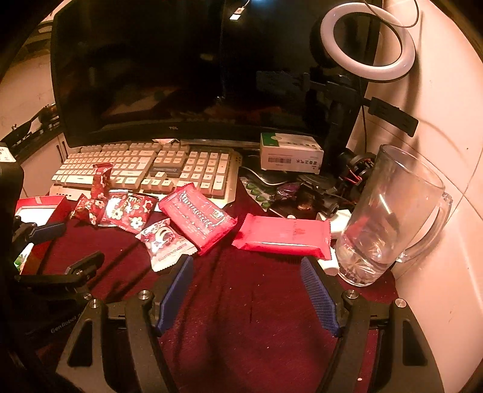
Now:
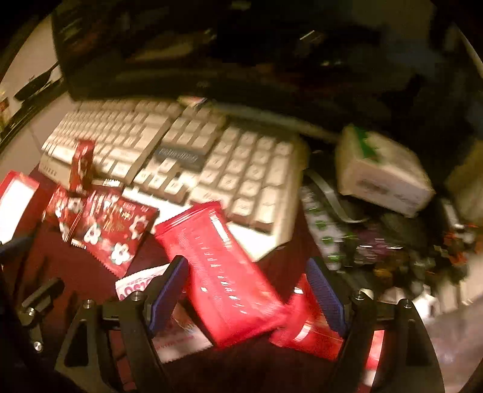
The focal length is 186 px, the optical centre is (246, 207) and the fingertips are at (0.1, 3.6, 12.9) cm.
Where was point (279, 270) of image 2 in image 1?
[231, 213]
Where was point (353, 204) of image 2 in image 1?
[275, 176]
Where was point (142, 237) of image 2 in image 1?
[150, 212]
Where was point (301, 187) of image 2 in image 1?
[239, 175]
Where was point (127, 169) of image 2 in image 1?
[135, 179]
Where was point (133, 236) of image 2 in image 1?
[145, 211]
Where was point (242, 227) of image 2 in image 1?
[207, 196]
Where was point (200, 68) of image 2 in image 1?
[166, 118]
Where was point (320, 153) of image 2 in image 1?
[252, 156]
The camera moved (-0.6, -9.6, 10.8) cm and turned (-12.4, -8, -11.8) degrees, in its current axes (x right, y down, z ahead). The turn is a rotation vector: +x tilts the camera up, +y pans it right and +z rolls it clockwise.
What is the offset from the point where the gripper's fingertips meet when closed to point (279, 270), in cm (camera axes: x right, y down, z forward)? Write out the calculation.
Match in image 1: (231, 213)
Lens distortion: small
Corrected for the turn = (231, 213) rotated by (12.4, 8, 11.8) degrees = (260, 172)
Parallax in y = 172 - 270 = -98 px
Pixels from centre = 172 - 207 = -35 px
Depth = (focal length × move down - pixels from centre × move ahead) / parallax = (186 × (-9.6) - (-35) × 10.8) / (-98) = (-1785.6 - (-378)) / (-98) = -1407.6 / (-98) = 14.4 cm
Right of the camera ≈ 2.7 cm
Down from the camera ≈ 5.1 cm
From the fingertips = (right, down, depth) - fingertips = (2.7, 5.1, 14.4) - (0.1, 3.6, 12.9) = (2.6, 1.5, 1.5) cm
If I closed now, would that point be between the fingertips? maybe
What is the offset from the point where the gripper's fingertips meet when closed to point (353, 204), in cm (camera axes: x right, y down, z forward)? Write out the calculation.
Match in image 1: (275, 176)
Lens distortion: large, but it has little effect on this depth
Corrected for the turn = (275, 176) rotated by (12.4, 8, 11.8) degrees = (316, 141)
Parallax in y = 141 - 204 = -63 px
Pixels from centre = 141 - 207 = -66 px
Depth = (focal length × move down - pixels from centre × move ahead) / parallax = (186 × (-9.6) - (-66) × 10.8) / (-63) = (-1785.6 - (-712.8)) / (-63) = -1072.8 / (-63) = 17.0 cm
Right of the camera ≈ 11.0 cm
Down from the camera ≈ -0.4 cm
From the fingertips = (right, down, depth) - fingertips = (11.0, -0.4, 17.0) - (0.1, 3.6, 12.9) = (10.9, -4.0, 4.1) cm
If I closed now, would that point be between the fingertips? no
